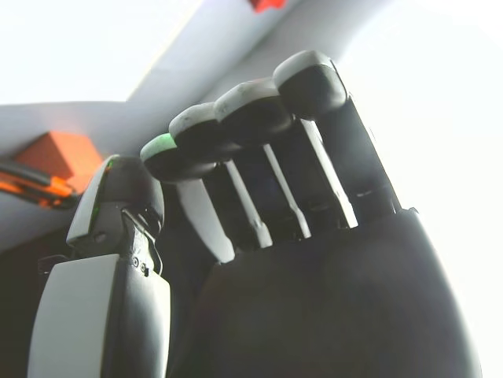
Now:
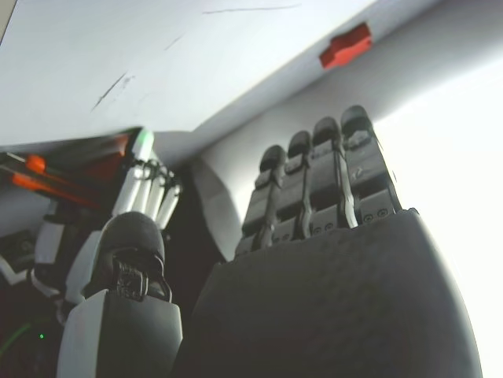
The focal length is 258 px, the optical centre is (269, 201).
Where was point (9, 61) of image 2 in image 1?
out of view
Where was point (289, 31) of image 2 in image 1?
out of view
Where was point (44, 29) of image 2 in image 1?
out of view
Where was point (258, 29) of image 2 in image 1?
out of view
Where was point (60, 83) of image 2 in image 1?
out of view
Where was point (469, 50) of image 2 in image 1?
out of view
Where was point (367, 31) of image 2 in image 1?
out of view
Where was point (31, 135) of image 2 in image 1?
out of view
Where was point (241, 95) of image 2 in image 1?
[166, 52]
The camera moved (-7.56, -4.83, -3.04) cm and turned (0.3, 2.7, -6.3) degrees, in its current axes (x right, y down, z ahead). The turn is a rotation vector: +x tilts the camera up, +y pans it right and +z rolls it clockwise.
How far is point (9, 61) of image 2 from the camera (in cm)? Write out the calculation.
Same point in image 1: out of view, so can't triangulate
Depth by eye ≈ 11.0 cm
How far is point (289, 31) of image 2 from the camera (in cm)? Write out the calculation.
Same point in image 1: out of view, so can't triangulate
Depth by eye ≈ 20.8 cm
